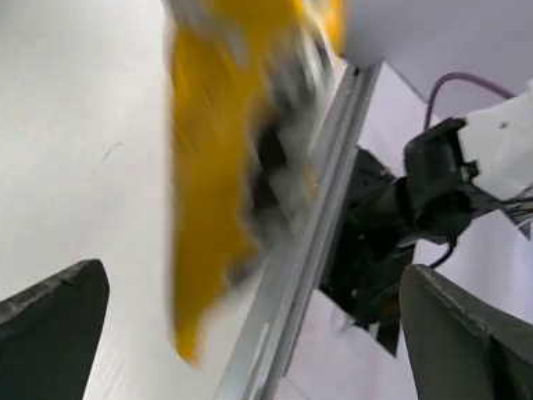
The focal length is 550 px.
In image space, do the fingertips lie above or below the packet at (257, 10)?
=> below
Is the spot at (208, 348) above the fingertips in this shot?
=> no
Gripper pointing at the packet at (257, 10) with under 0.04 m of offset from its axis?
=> no
